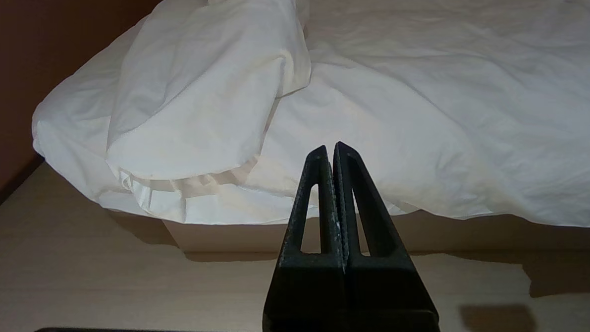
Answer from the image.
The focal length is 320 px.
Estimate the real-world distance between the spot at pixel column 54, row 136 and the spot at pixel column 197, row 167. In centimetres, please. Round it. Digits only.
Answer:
42
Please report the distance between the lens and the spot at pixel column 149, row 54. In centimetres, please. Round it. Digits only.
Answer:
61
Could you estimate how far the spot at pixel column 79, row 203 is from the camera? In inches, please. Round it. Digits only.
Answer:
51
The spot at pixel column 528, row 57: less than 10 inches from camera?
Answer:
No
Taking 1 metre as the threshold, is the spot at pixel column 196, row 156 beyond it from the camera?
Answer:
No
